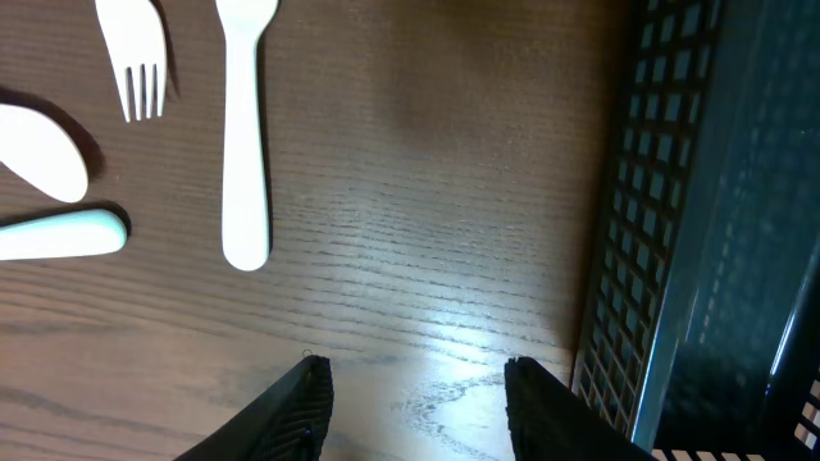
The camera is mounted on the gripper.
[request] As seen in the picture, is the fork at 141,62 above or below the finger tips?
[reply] above
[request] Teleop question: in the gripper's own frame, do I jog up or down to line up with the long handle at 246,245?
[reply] down
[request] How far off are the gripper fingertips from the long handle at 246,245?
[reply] around 133 millimeters
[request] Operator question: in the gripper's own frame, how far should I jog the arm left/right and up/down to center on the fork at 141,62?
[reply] left: 116 millimeters; up: 60 millimeters
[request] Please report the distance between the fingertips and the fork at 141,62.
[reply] around 177 millimeters
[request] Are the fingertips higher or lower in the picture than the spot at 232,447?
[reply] higher
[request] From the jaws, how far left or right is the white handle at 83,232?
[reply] left: 158 millimeters
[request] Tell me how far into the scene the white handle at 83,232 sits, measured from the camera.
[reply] around 198 millimeters
